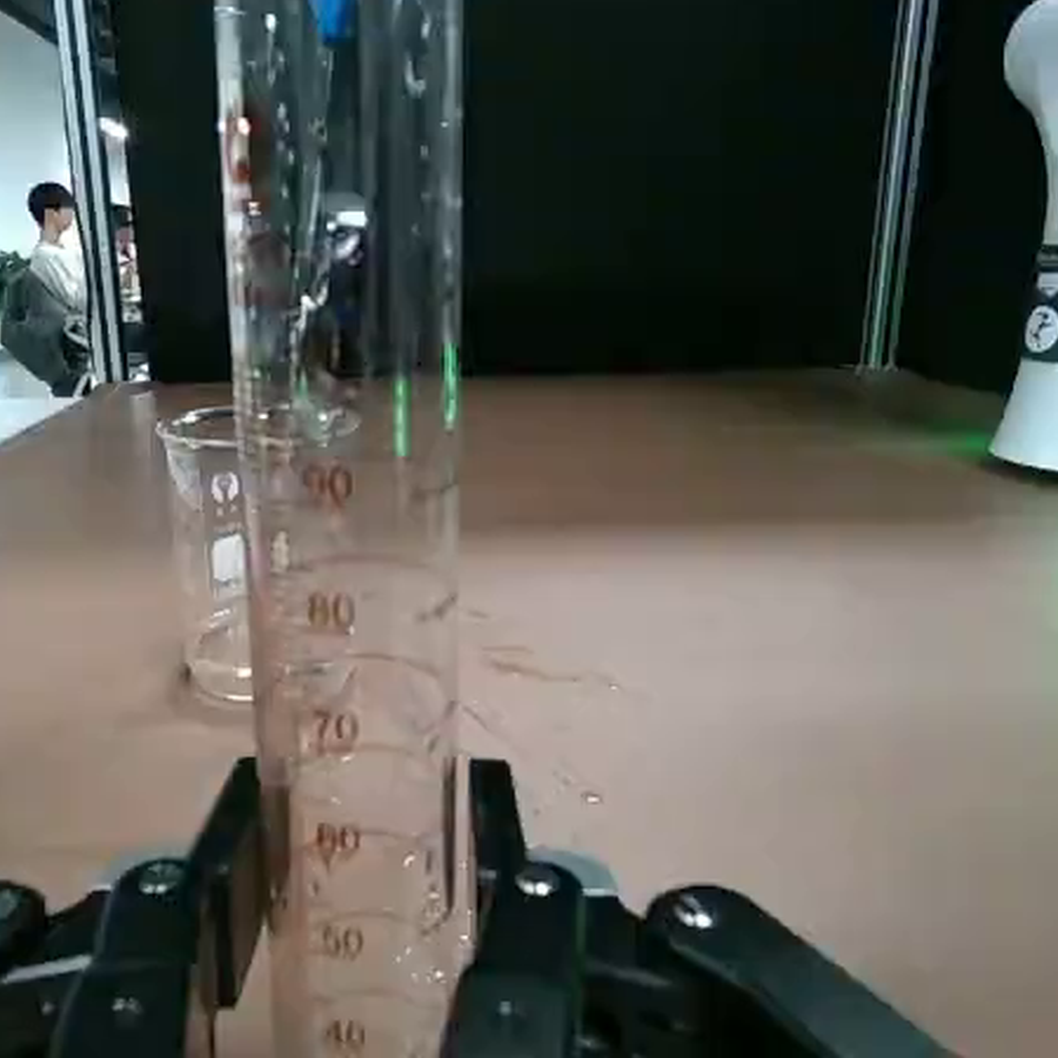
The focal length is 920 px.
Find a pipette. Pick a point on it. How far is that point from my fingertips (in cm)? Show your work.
Where the fingertips would meet: at (376, 802), depth ≈ 15.6 cm
Pipette: at (339, 69), depth ≈ 8.9 cm
Ahead = object depth - fingertip depth = 8.9 - 15.6 = -6.7 cm
Right of the fingertips ≈ 0.0 cm
Down from the fingertips ≈ -9.4 cm
Straight-line distance = sqrt(ahead^2 + right^2 + down^2) = sqrt((-6.7)^2 + 0.0^2 + (-9.4)^2) = 11.5 cm
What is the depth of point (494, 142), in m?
1.282
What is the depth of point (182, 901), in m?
0.105
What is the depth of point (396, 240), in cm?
9.4
